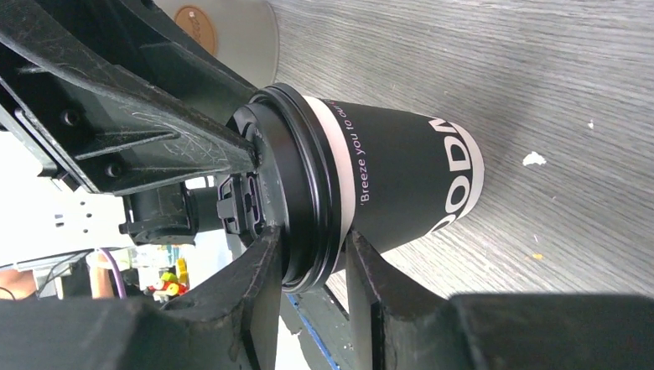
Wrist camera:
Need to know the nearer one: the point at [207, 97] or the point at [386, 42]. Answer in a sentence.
That's the point at [207, 97].

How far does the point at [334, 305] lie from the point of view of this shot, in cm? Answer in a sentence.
Its depth is about 33.6 cm.

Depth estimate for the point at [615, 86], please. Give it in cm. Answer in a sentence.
It's roughly 14.0 cm from the lens.

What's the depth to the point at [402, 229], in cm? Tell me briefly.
Somewhere near 16.0 cm.

